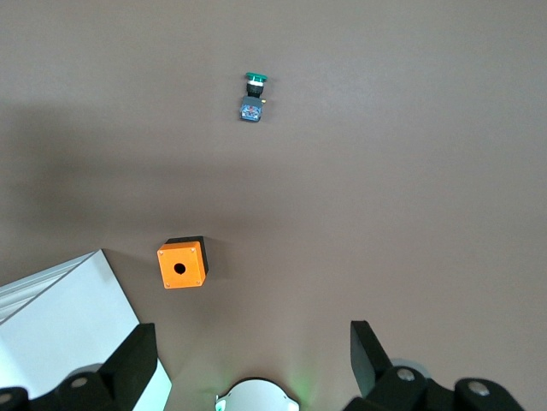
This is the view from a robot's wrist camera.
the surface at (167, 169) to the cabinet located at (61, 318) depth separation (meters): 0.122
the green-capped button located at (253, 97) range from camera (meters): 0.570
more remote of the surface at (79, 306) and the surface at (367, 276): surface at (367, 276)
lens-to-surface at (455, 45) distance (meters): 0.557
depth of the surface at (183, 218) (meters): 0.652
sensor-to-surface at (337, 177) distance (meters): 0.623
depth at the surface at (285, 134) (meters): 0.604
